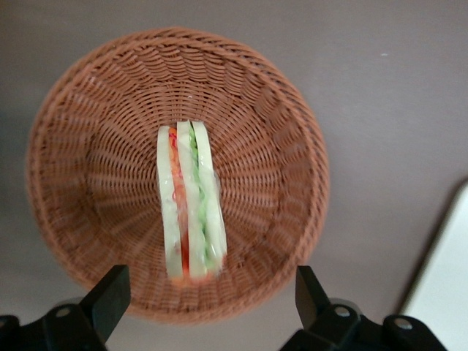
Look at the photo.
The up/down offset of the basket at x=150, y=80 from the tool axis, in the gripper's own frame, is 13.2 cm up.
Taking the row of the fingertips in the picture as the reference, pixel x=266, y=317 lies below it.
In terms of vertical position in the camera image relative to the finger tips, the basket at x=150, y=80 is further up.
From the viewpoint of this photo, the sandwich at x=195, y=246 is 23.0 cm away.
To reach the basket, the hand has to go left.
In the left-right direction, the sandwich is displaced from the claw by 2.0 cm to the left.
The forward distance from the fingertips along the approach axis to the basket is 15.3 cm.
